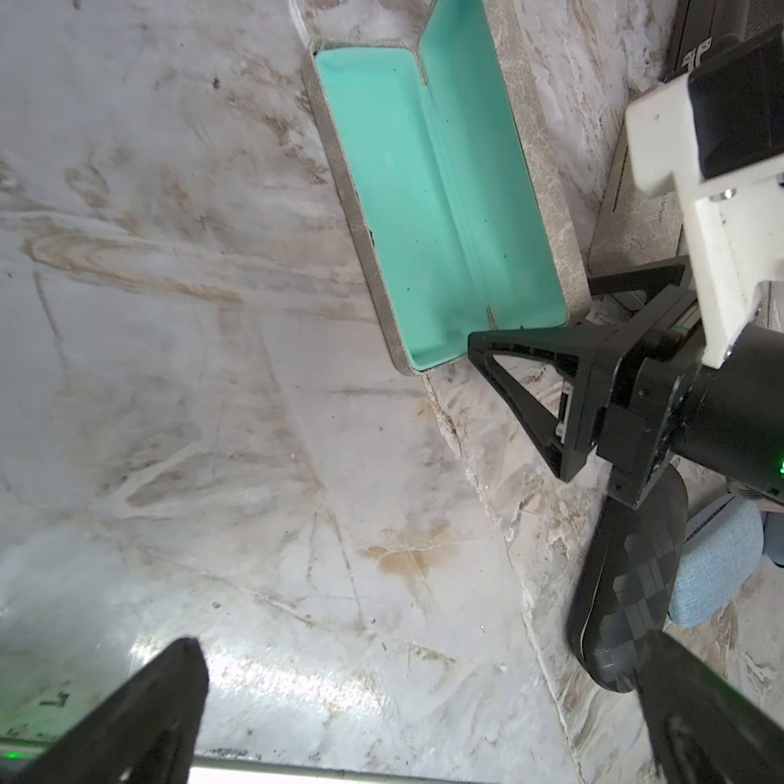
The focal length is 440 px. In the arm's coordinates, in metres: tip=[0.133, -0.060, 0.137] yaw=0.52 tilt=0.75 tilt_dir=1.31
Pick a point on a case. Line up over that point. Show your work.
Case: pixel (441, 203)
Going straight down, the gripper lands at: (265, 533)
Error right in the picture ≈ 0.099 m
Error up in the picture ≈ 0.170 m
Picture right, in the arm's axes = (cos(yaw), sin(yaw)) = (cos(0.52), sin(0.52)) = (0.868, 0.497)
Picture up, in the arm's axes = (-sin(yaw), cos(yaw)) = (-0.497, 0.868)
Move = error right × picture right + error up × picture up = 0.099 × (0.868, 0.497) + 0.170 × (-0.497, 0.868) = (0.001, 0.197) m
Goal = tip + move = (0.133, -0.060) + (0.001, 0.197) = (0.134, 0.137) m
Distance to move = √(0.001² + 0.197²) = 0.197 m
Lined up before the move (within 0.02 m)? 0.197 ≥ 0.02, so no
